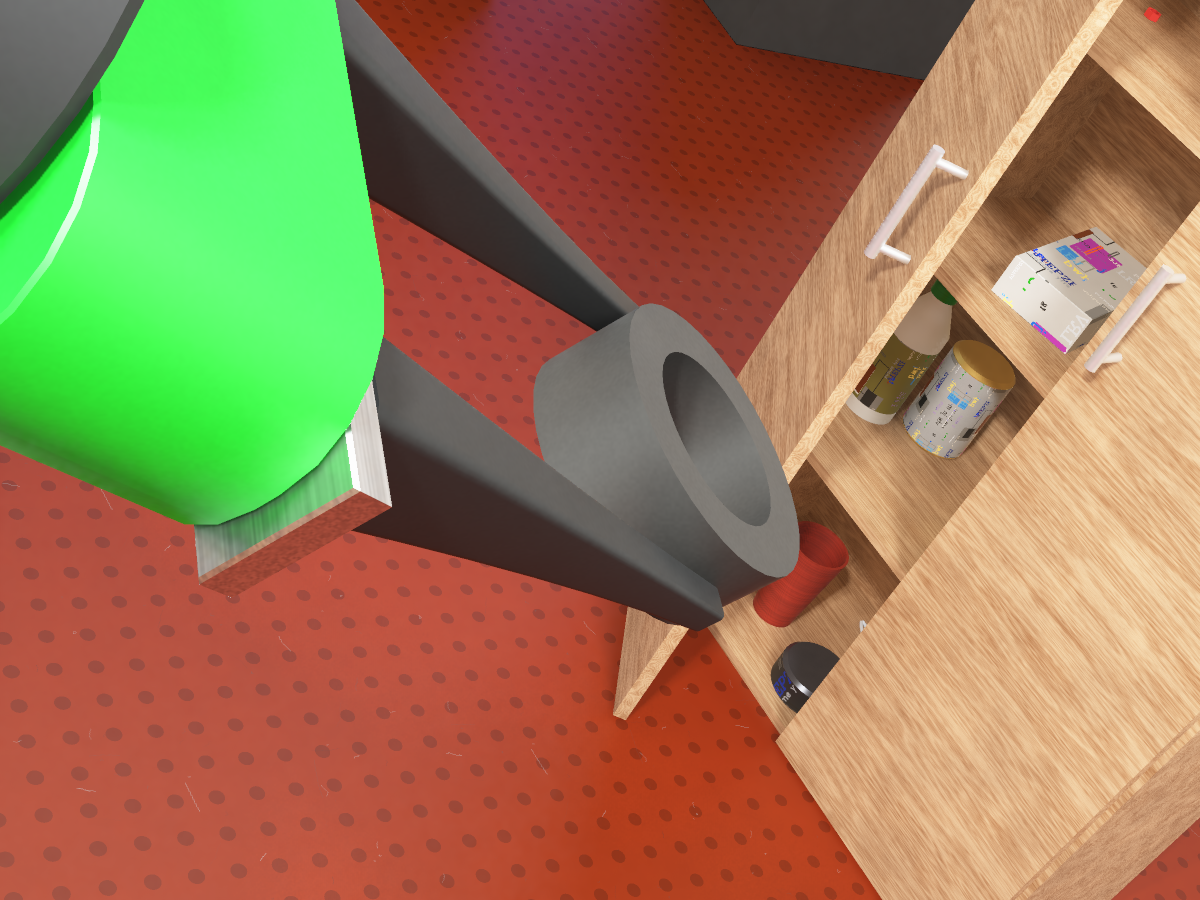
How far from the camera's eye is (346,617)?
1623mm

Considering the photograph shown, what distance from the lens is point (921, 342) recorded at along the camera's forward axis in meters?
1.716

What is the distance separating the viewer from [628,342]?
10.42 inches

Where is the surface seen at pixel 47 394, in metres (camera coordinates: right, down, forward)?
(-0.051, -0.005, 0.158)

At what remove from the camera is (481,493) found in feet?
0.682

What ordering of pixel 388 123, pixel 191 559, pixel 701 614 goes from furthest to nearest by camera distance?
pixel 191 559 → pixel 701 614 → pixel 388 123

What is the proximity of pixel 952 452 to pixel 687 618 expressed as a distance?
5.130 ft

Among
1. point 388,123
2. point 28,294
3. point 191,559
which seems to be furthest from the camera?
point 191,559

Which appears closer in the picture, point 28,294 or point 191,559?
point 28,294

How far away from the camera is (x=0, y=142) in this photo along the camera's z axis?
0.485 ft

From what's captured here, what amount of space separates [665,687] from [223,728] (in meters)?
0.478

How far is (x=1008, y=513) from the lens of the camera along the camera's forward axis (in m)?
1.497

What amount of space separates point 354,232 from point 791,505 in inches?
5.15

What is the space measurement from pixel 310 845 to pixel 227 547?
129.5 cm

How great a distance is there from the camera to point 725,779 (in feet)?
5.515

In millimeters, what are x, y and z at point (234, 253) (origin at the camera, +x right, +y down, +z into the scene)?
(-35, -19, 163)

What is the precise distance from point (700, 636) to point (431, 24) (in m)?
1.190

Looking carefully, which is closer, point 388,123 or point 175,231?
point 175,231

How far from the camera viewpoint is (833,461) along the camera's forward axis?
1.699 meters

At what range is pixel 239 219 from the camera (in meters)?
0.164

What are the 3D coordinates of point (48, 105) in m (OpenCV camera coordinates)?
(-0.048, -0.030, 0.148)

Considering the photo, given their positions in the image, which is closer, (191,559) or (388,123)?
(388,123)

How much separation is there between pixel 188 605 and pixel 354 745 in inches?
7.95
